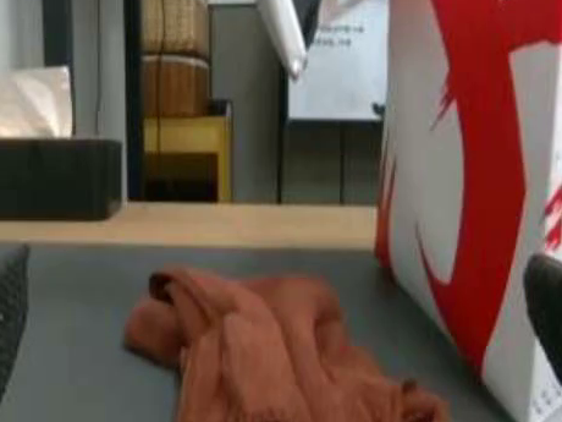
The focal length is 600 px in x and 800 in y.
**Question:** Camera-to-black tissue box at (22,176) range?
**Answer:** Relative to the camera, the black tissue box at (22,176) sits at a depth of 75.9 cm.

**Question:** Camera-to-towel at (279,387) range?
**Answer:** Relative to the camera, the towel at (279,387) sits at a depth of 25.7 cm.

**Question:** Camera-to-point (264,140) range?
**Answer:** Relative to the camera, point (264,140) sits at a depth of 272.4 cm.

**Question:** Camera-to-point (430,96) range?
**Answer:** Relative to the camera, point (430,96) sits at a depth of 38.3 cm.

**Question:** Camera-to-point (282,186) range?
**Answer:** Relative to the camera, point (282,186) sits at a depth of 273.0 cm.

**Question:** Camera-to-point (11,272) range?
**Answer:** Relative to the camera, point (11,272) sits at a depth of 10.8 cm.

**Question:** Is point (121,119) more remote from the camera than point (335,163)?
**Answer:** no

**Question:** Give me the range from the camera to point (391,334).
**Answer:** In this image, the depth of point (391,334) is roughly 42.0 cm.

